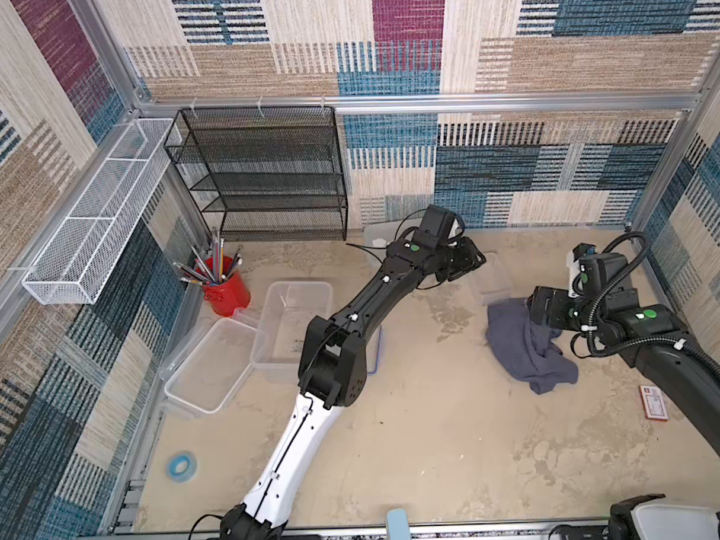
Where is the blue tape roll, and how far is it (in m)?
(181, 467), 0.847 m
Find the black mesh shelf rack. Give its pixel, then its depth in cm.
(263, 180), 113.7 cm
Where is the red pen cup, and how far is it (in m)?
(226, 295), 1.005 m
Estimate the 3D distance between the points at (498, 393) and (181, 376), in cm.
67.6
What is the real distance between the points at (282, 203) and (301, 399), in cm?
64.0
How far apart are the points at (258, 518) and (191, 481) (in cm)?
26.6
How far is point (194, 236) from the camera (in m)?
1.219
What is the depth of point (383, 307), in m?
0.718
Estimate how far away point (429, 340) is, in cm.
101.9
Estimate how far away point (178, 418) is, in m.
0.909
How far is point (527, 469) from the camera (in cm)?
84.2
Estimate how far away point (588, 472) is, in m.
0.842
